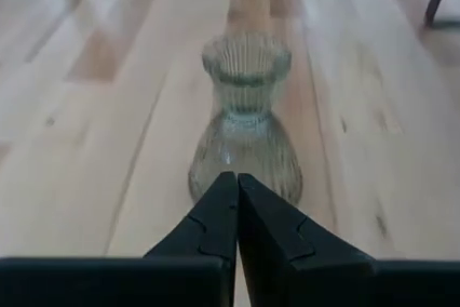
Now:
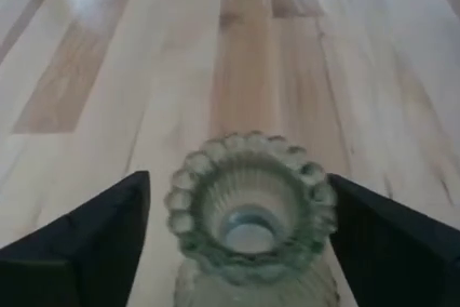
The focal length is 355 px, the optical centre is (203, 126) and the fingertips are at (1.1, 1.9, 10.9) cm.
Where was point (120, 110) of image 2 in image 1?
[148, 71]
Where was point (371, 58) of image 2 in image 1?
[342, 48]
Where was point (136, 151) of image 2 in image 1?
[161, 96]
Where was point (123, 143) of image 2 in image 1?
[151, 90]
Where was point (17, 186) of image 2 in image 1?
[71, 114]
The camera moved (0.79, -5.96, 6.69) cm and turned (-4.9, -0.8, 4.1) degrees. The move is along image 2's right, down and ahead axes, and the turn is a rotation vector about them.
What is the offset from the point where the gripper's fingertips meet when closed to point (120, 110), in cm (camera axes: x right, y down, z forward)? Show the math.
Match in image 1: (148, 71)
Lens distortion: small
With the camera's turn undone = (148, 71) rotated by (4.9, 0.8, -4.1) degrees = (147, 44)
Parallax in y = 44 - 110 = -66 px
Pixels from centre = 44 - 126 = -82 px
Depth = (focal length * move down - pixels from centre * move ahead) / parallax = (355 * (-5.96) - (-82) * 6.69) / (-66) = (-2115.8 - (-548.58)) / (-66) = -1567.22 / (-66) = 23.7 cm
Right of the camera = (x - centre x) * depth / focal length = (120 - 203) * 23.7 / 355 = -5.5 cm
Down from the camera = (y - centre y) * depth / focal length = (110 - 126) * 23.7 / 355 = -1.1 cm
From the fingertips = (right, down, depth) - fingertips = (-5.5, -1.1, 23.7) - (1.1, 1.9, 10.9) = (-6.6, -3.0, 12.8) cm
Is that point where the fingertips would close? no
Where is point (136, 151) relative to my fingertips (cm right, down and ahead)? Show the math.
Match in image 1: (161, 96)
Lens distortion: small
With the camera's turn undone = (161, 96) rotated by (4.9, 0.8, -4.1) degrees = (162, 68)
Parallax in y = 68 - 151 = -83 px
Pixels from centre = 68 - 126 = -58 px
Depth = (focal length * move down - pixels from centre * move ahead) / parallax = (355 * (-5.96) - (-58) * 6.69) / (-83) = (-2115.8 - (-388.02)) / (-83) = -1727.78 / (-83) = 20.8 cm
Right of the camera = (x - centre x) * depth / focal length = (136 - 203) * 20.8 / 355 = -3.9 cm
Down from the camera = (y - centre y) * depth / focal length = (151 - 126) * 20.8 / 355 = 1.5 cm
From the fingertips = (right, down, depth) - fingertips = (-3.9, 1.5, 20.8) - (1.1, 1.9, 10.9) = (-5.0, -0.4, 9.9) cm
Is that point where the fingertips would close? no
